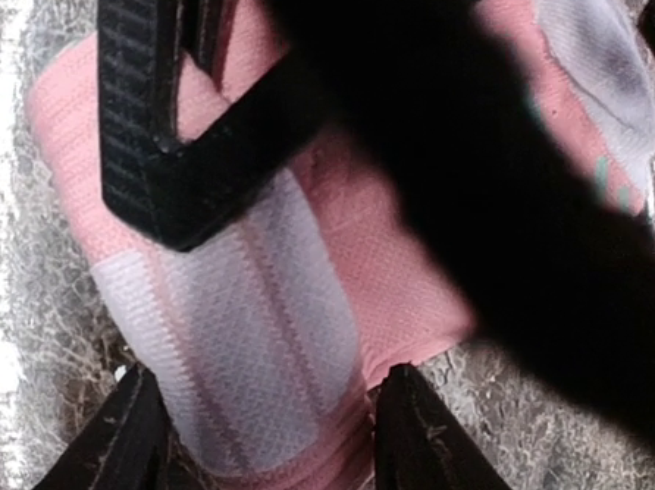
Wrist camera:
Q1. How far away does the pink sock at <268, 329> sit from the point where this was shot?
A1. 0.072m.

Q2. lateral delta fingertips to the pink sock at <268, 329>
A2. 0.001m to the left.

